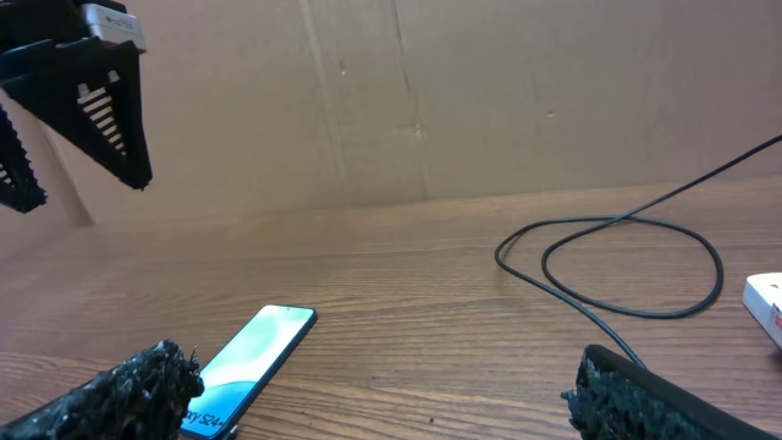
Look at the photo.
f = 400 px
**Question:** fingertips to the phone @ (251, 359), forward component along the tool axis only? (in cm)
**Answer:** Around 21.3 centimeters to go.

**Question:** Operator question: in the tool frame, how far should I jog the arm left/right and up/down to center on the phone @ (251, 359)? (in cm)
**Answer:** Move the gripper 13.1 centimeters to the left and 20.7 centimeters down.

